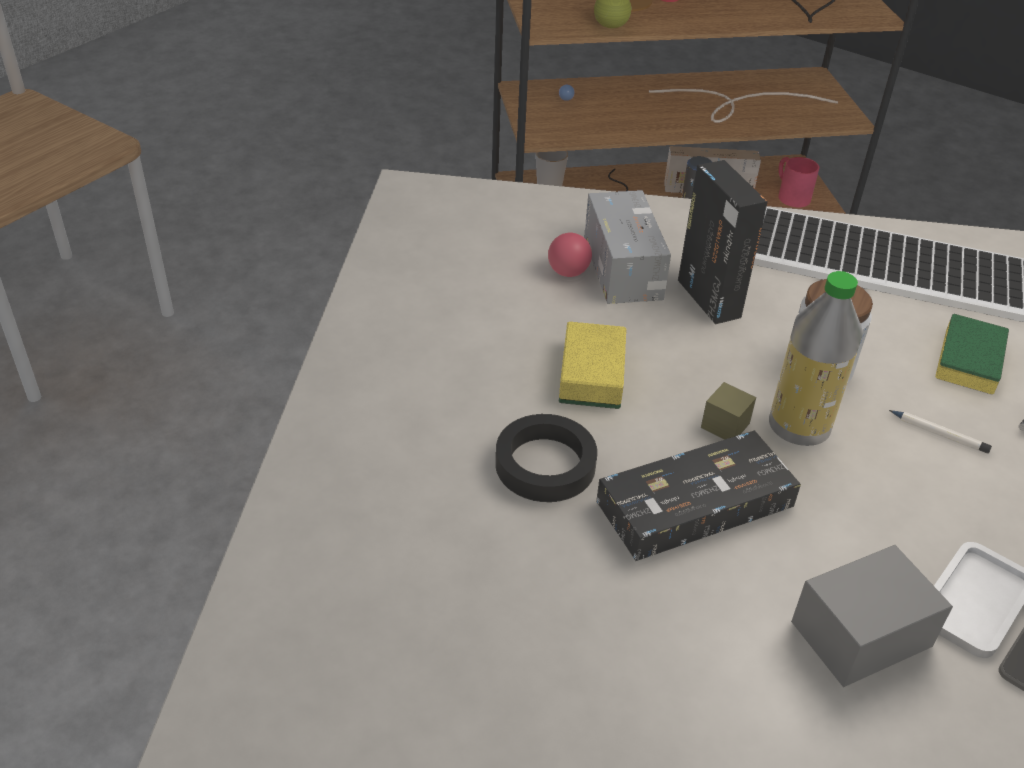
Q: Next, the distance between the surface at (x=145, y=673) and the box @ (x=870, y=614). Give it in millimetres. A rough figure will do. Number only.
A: 1378
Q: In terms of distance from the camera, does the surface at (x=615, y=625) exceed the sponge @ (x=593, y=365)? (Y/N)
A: N
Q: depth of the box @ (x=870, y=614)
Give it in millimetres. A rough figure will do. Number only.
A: 955
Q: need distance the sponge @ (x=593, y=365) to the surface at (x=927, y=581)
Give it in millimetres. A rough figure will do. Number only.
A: 426
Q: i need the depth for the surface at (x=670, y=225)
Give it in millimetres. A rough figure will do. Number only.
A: 1512
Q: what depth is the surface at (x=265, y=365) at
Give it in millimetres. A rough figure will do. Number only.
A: 2514
